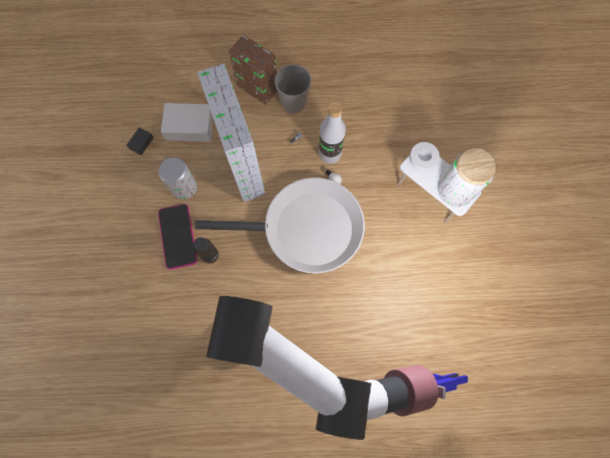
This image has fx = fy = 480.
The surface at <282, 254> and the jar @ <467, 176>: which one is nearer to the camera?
The jar @ <467, 176>.
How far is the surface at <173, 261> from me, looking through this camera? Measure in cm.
117.1 cm.
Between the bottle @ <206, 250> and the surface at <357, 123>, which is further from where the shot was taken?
The surface at <357, 123>.
